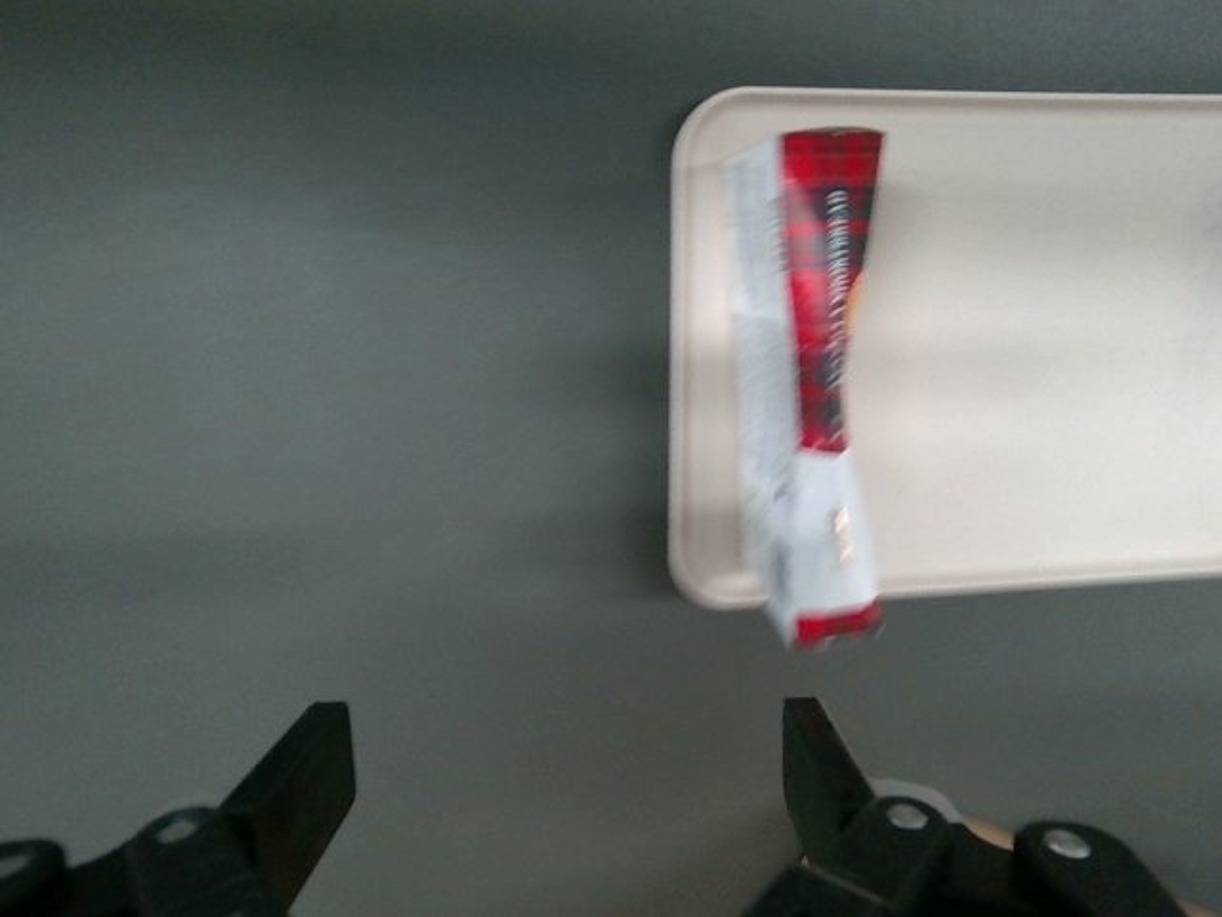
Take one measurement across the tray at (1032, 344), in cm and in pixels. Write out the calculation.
True size ≈ 26.9 cm
Opposite edges: (945, 94), (945, 593)
Size in the image = 593 - 94 = 499 px
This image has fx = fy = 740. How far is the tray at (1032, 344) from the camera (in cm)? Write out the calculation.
Distance from the camera = focal length * true size / size in the image = 740 * 26.9 / 499 = 39.9 cm
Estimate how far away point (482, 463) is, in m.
0.385
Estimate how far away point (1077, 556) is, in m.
0.440
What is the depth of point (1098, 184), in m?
0.381
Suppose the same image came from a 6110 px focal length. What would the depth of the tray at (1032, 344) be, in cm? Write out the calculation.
Distance from the camera = focal length * true size / size in the image = 6110 * 26.9 / 499 = 329.4 cm
